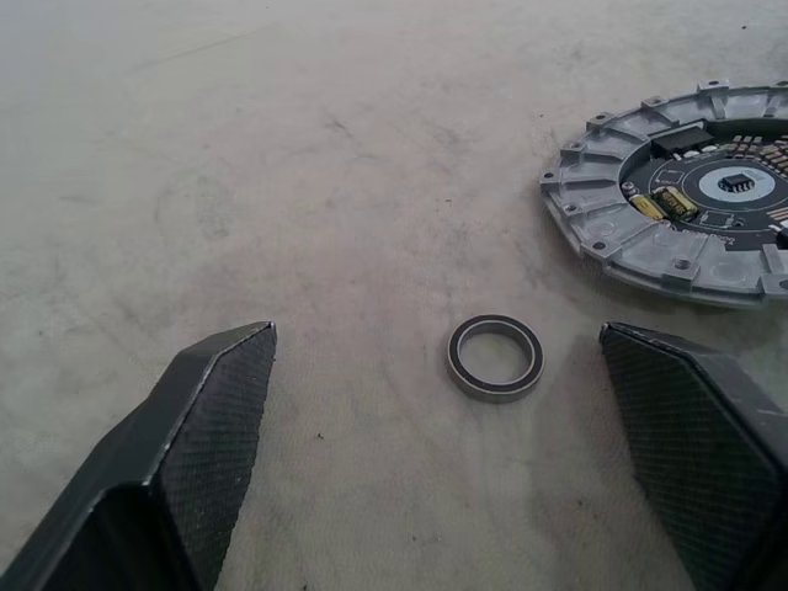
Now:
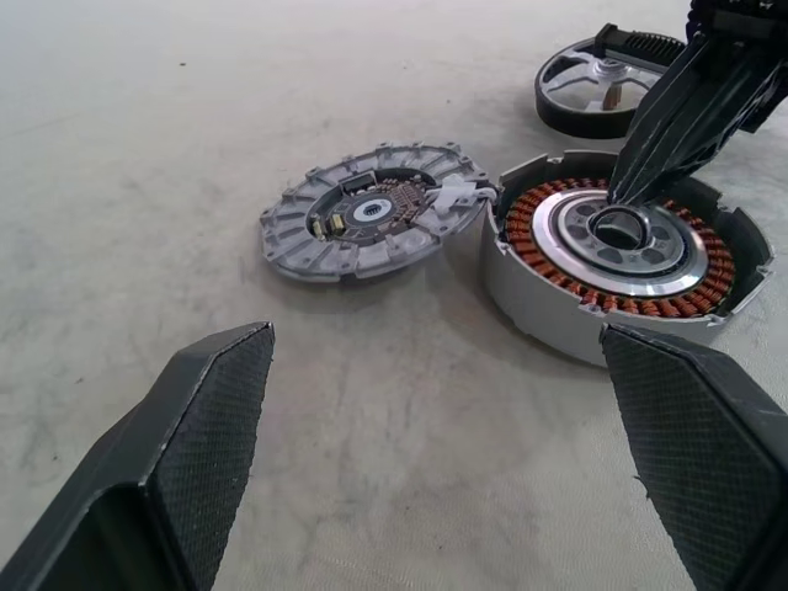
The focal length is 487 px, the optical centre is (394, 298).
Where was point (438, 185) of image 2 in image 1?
out of view
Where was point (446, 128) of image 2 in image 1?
[757, 65]
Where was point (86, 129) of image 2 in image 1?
[264, 50]
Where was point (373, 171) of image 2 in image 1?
[704, 123]
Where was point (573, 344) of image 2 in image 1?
out of view
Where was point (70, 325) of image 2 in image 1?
[287, 331]
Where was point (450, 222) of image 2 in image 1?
out of view
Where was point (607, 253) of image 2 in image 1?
out of view
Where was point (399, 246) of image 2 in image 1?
out of view
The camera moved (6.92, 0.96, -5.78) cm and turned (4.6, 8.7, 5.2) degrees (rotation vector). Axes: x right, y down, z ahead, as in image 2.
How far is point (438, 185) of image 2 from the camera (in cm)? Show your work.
Match in image 1: out of view, so can't triangulate
Depth by eye: about 18.1 cm
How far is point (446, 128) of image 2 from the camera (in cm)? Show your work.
Match in image 1: (757, 65)
Lens distortion: small
Corrected for the turn = (757, 65) rotated by (-4.6, -8.7, -5.2) degrees = (626, 105)
Shift in x = 626 - 446 = 180 px
Pixels from centre = 626 - 394 = 232 px
Depth = (focal length * move right - pixels from centre * move ahead) / shift = (487 * 6.92 - 232 * (-5.78)) / 180 = (3370.04 - (-1340.96)) / 180 = 4711 / 180 = 26.2 cm
